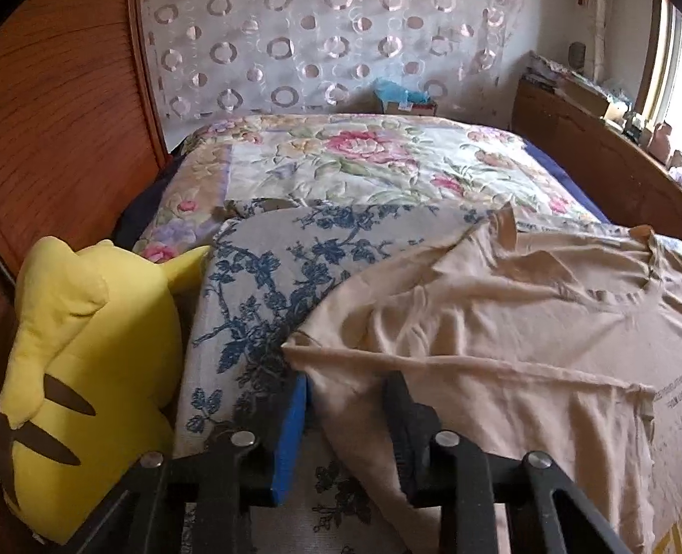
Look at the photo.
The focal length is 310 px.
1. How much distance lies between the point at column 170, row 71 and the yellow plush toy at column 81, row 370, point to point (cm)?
approx. 184.6 cm
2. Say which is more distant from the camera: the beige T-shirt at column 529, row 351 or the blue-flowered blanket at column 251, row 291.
the blue-flowered blanket
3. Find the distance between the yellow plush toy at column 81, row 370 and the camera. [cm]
approx. 21.7 cm
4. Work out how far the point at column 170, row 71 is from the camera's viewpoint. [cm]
approx. 130.4 cm
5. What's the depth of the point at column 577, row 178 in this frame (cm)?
approx. 130.7 cm
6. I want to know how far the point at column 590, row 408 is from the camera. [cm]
approx. 10.6 cm
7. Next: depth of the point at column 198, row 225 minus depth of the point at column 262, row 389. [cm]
approx. 42.2 cm
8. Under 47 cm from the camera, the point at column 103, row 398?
yep
